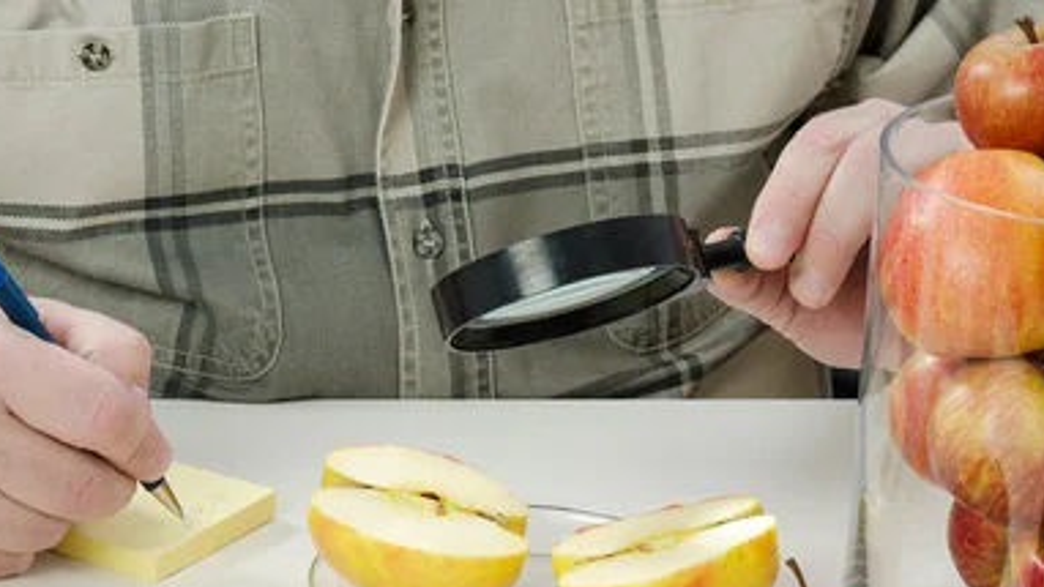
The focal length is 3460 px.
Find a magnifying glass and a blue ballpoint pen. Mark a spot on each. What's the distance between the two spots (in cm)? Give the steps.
Magnifying glass: at (578, 279), depth ≈ 121.7 cm
Blue ballpoint pen: at (9, 298), depth ≈ 125.7 cm
Offset across the image ≈ 20.5 cm
Depth offset = 125.7 - 121.7 = 4.0 cm
Straight-line distance = sqrt(offset across the image^2 + depth offset^2) = sqrt(20.5^2 + 4.0^2) = 20.9 cm
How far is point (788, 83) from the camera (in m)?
1.55
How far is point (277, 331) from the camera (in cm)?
155.8
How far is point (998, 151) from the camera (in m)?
1.11
